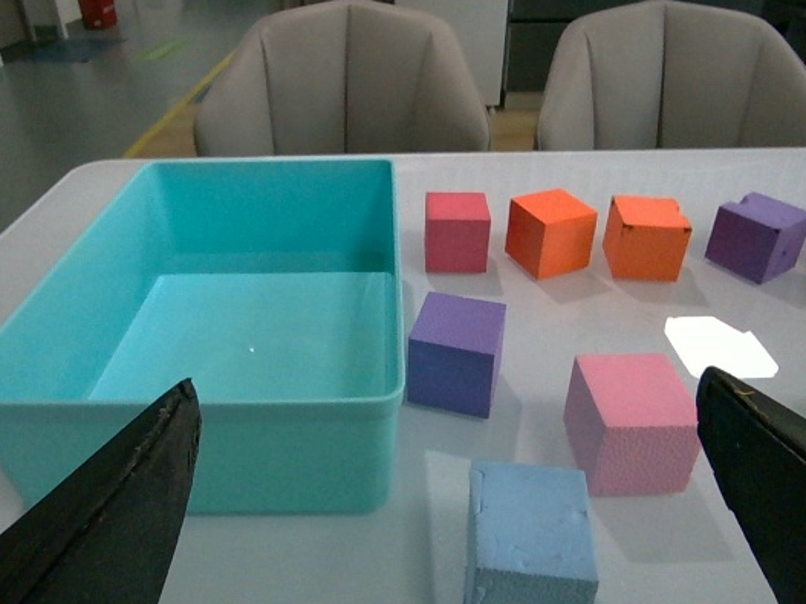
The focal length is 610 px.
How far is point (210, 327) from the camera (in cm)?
52.5
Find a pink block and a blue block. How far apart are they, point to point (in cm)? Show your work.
Pink block: at (629, 413), depth ≈ 34.7 cm
Blue block: at (531, 539), depth ≈ 28.3 cm
Gap across the image ≈ 8.3 cm
Depth gap = 34.7 - 28.3 = 6.4 cm
Straight-line distance = √(gap across the image² + depth gap²) = √(8.3² + 6.4²) = 10.5 cm
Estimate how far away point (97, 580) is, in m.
0.070
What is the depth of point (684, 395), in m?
0.356
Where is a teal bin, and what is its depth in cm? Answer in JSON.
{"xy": [239, 276], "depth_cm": 59.4}
